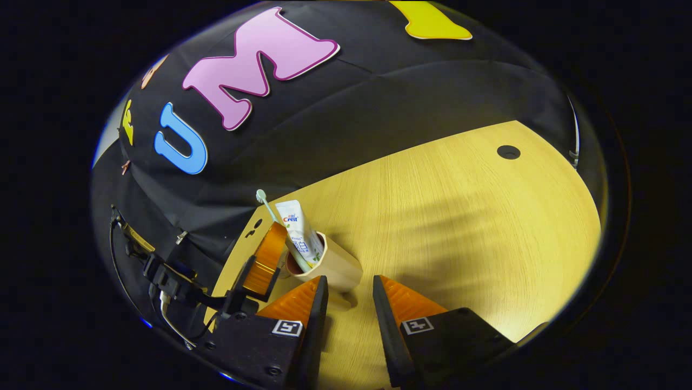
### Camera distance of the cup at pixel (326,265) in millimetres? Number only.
205

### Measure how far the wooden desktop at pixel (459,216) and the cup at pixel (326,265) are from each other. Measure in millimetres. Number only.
211

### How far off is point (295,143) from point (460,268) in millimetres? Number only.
472

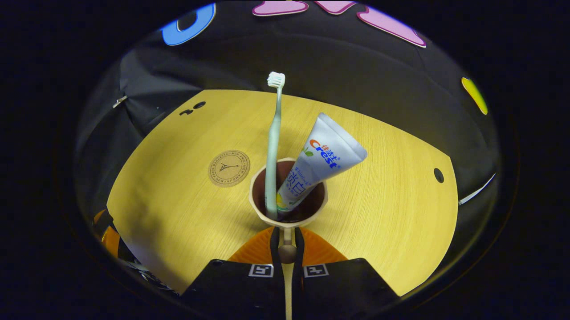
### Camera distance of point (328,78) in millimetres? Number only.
301

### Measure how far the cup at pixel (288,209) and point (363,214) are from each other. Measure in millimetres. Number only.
150

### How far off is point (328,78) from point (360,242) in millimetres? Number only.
421

